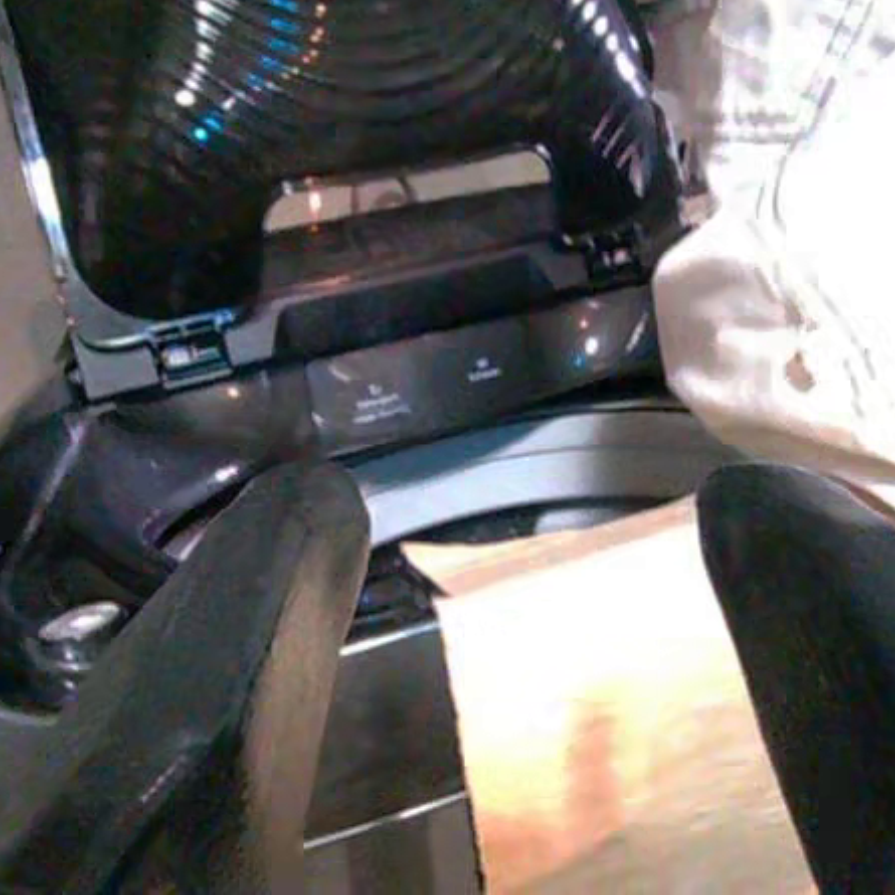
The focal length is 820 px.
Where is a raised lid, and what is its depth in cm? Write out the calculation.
Pixel: (326, 93)
Endpoints: (40, 135), (624, 9)
Size in the image = sqrt((624 - 40)**2 + (135 - 9)**2) = 597 px
Real size ~ 38.5 cm
Depth = focal length * real size / size in the image = 820 * 38.5 / 597 = 52.9 cm
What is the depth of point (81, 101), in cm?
48.0
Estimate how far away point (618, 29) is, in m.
0.56
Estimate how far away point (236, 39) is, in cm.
48.7
